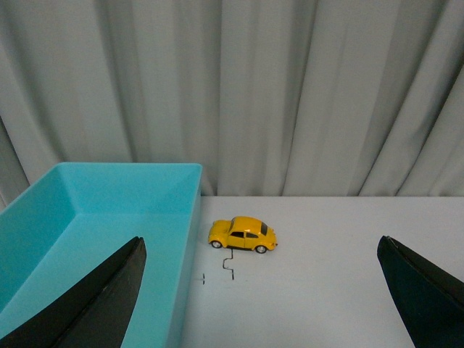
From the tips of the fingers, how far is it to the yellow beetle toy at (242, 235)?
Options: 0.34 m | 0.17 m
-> 0.34 m
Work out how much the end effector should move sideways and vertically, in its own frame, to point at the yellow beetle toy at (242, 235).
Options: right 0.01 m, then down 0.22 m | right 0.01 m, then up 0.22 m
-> right 0.01 m, then down 0.22 m
